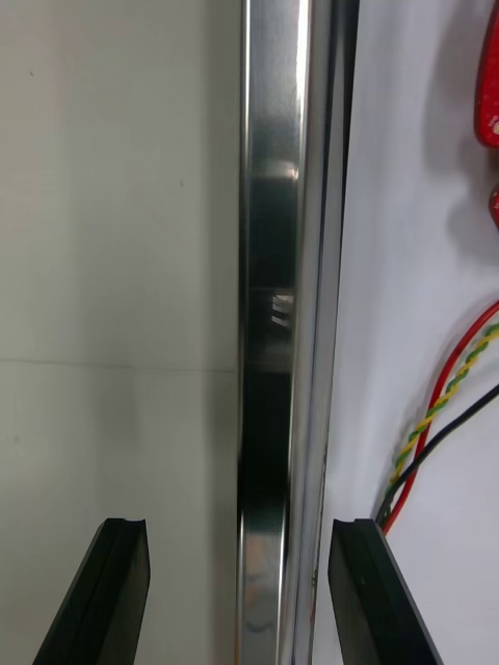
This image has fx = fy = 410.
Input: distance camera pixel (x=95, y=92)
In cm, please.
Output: 10 cm
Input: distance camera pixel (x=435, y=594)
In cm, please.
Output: 13 cm
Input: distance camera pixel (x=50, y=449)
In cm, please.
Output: 13 cm
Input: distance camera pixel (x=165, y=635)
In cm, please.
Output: 15 cm
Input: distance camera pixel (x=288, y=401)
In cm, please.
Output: 8 cm
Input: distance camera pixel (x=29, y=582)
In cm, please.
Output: 14 cm
